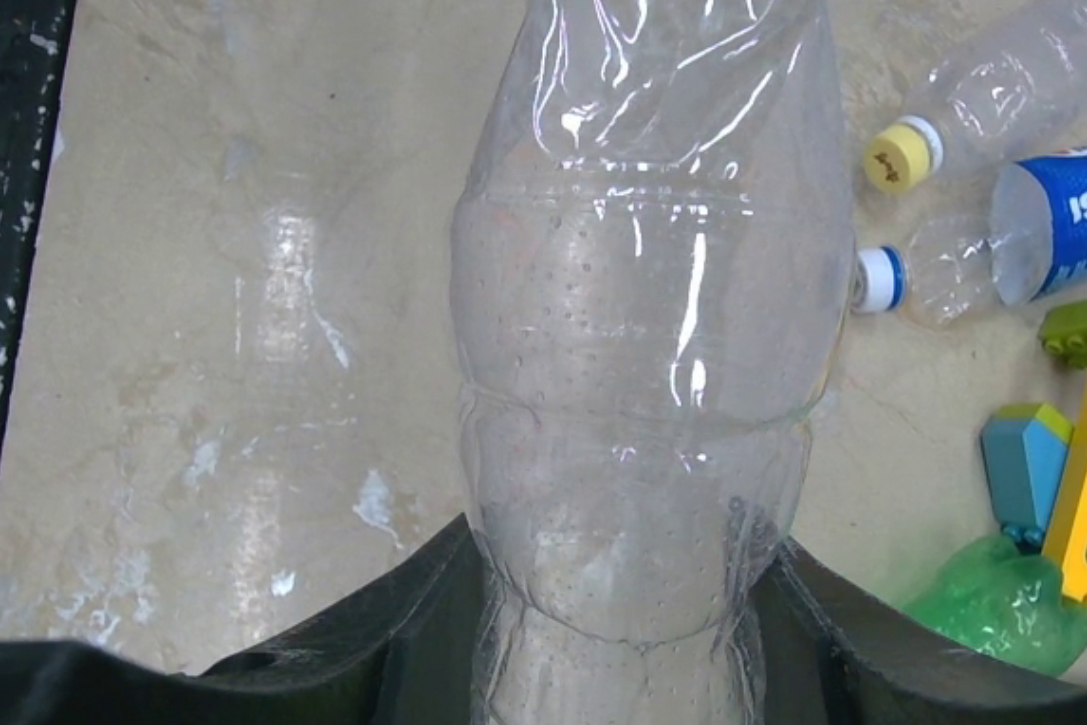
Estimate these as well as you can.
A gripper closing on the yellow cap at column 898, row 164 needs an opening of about 3.1 centimeters.
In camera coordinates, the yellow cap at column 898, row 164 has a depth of 34.4 centimeters.
